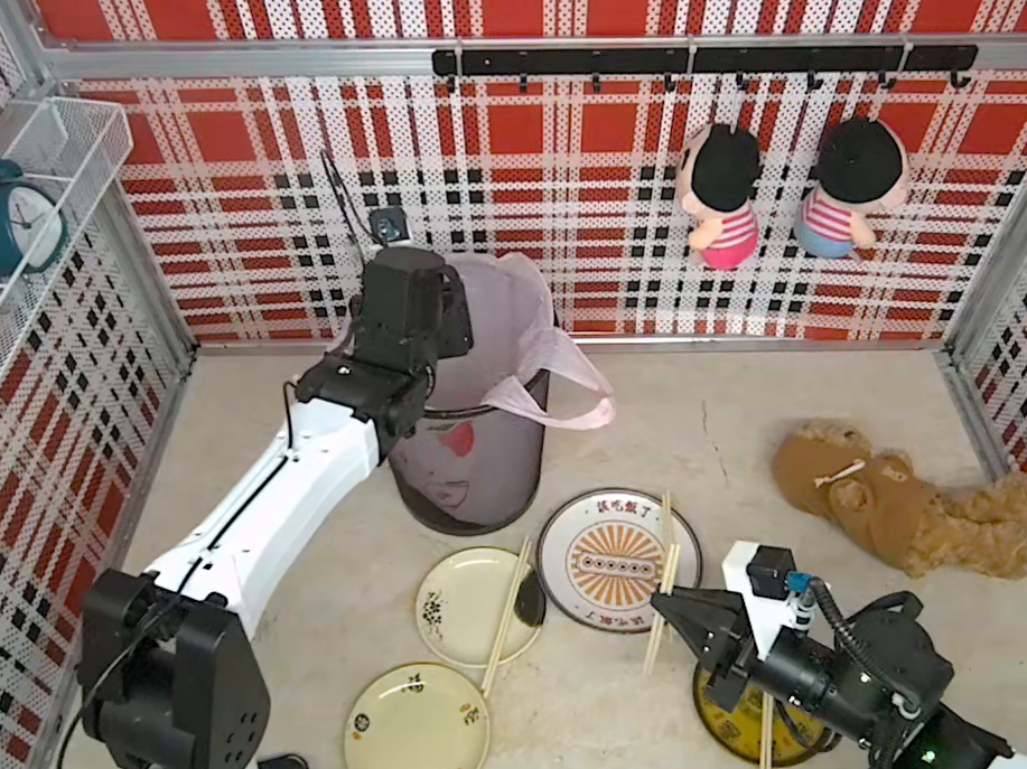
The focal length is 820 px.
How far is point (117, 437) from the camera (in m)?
1.110
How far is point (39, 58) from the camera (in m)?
0.897
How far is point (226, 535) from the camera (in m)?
0.507
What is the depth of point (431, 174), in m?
1.065
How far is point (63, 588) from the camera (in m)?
0.976
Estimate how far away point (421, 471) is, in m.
0.921
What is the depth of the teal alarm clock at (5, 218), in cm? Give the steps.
True size ≈ 11.2 cm
Opposite edges: (5, 159), (5, 277)
Size in pixels = 277 − 159 = 118 px
Distance from the camera = focal length × true size ÷ size in pixels = 820 × 11.2 ÷ 118 = 77.8 cm
